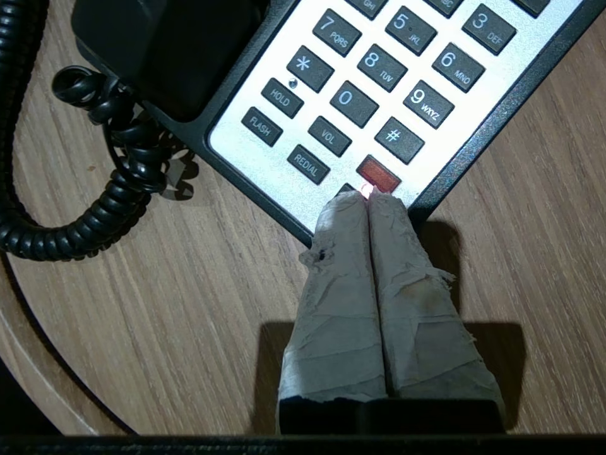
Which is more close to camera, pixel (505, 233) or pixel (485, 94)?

pixel (485, 94)

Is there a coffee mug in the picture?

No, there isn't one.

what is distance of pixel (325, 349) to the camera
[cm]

8.0

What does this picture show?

A gripper with two tape-wrapped fingers reaches toward the keypad of a desk telephone on a wood-grain surface.

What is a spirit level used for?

A spirit level is used to check whether a surface is perfectly horizontal or vertical.

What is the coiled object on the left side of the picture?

It is a black coiled telephone cord.

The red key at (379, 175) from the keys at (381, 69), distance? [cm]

3.6

